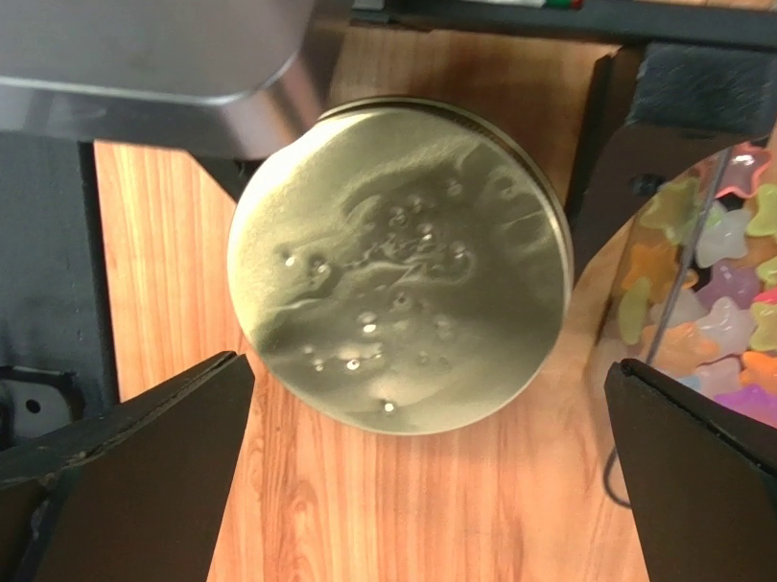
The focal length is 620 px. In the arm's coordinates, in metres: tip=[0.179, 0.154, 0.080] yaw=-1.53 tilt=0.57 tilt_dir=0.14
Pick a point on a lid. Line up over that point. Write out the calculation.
Lid: at (399, 263)
Where the gripper would land: (426, 371)
Error right in the picture ≈ -0.006 m
Error up in the picture ≈ 0.027 m
Picture right, in the arm's axes = (cos(yaw), sin(yaw)) = (cos(-1.53), sin(-1.53)) = (0.041, -0.999)
Picture up, in the arm's axes = (-sin(yaw), cos(yaw)) = (0.999, 0.041)
Move = error right × picture right + error up × picture up = -0.006 × (0.041, -0.999) + 0.027 × (0.999, 0.041) = (0.027, 0.007) m
New position = tip + move = (0.179, 0.154) + (0.027, 0.007) = (0.206, 0.161) m
Length of the move = √(0.027² + 0.007²) = 0.028 m
Lined up before the move (within 0.02 m)? 0.028 ≥ 0.02, so no
